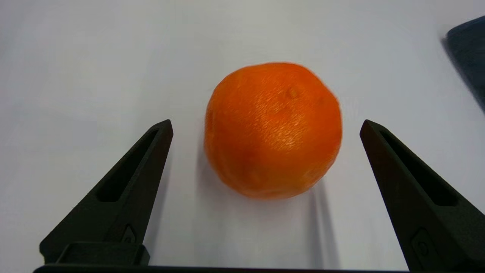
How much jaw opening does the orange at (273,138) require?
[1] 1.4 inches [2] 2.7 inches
[2]
